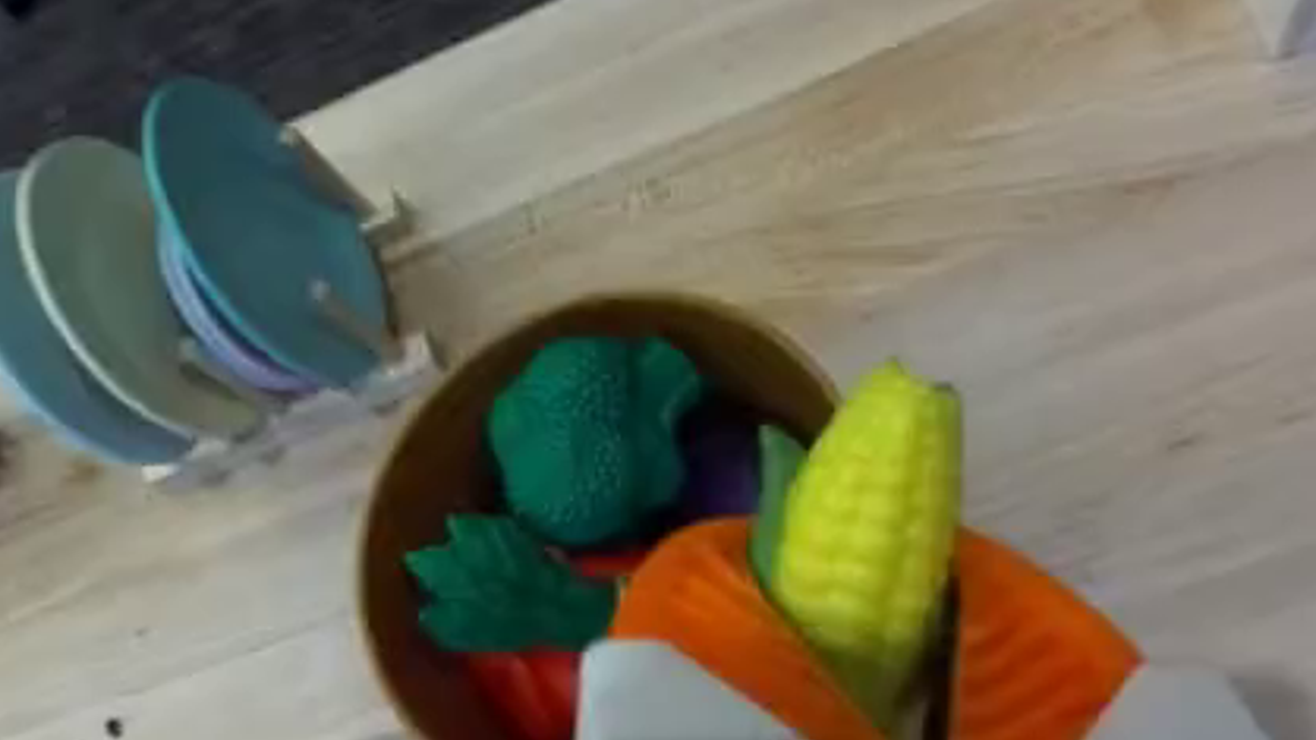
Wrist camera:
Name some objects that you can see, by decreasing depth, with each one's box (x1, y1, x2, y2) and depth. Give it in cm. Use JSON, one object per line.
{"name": "plate", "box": [157, 230, 312, 394], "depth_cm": 38.5}
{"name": "plate", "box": [16, 139, 261, 438], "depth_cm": 37.9}
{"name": "plate", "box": [142, 79, 387, 387], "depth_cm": 37.7}
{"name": "green toy broccoli", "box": [488, 337, 702, 548], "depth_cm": 29.1}

